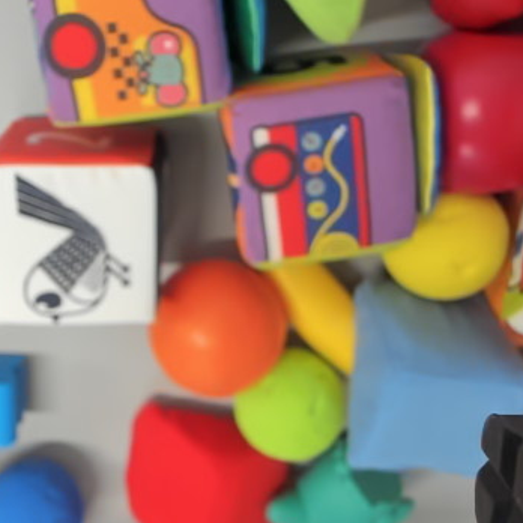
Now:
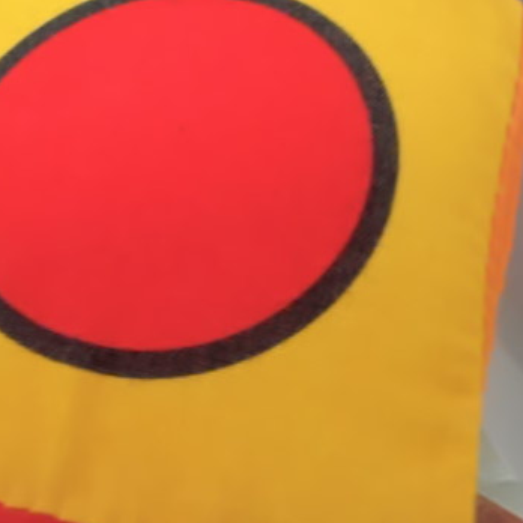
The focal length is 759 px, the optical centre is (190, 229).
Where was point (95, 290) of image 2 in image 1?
out of view
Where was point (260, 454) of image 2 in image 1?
out of view
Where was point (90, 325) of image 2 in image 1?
out of view
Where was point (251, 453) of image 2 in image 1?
out of view
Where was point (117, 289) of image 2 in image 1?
out of view
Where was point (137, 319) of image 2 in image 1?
out of view
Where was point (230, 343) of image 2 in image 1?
out of view
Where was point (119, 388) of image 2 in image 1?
out of view
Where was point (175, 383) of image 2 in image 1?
out of view
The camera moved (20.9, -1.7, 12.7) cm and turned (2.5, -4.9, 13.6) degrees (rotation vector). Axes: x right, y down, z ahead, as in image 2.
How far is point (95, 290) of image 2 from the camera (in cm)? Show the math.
Same point in image 1: out of view, so can't triangulate
Estimated depth: about 7.5 cm
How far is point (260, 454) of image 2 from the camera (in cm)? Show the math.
Same point in image 1: out of view, so can't triangulate
Estimated depth: about 6.8 cm
